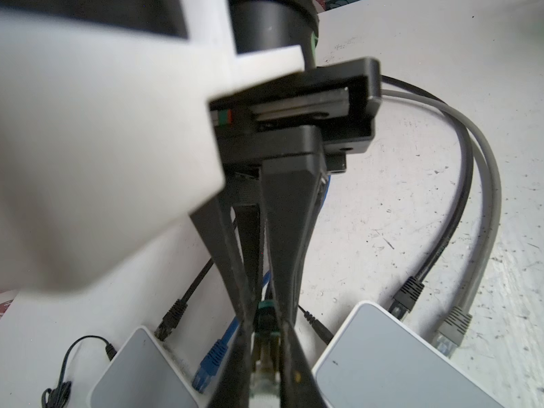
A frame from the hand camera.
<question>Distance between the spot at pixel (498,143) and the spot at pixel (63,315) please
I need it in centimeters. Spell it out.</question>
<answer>fifty-two centimetres</answer>
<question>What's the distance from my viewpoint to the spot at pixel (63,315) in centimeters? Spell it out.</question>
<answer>twenty-eight centimetres</answer>
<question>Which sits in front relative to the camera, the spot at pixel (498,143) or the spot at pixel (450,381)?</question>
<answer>the spot at pixel (450,381)</answer>
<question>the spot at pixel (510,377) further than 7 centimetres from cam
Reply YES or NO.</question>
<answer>YES</answer>
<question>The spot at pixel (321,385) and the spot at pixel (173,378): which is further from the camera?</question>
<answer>the spot at pixel (173,378)</answer>
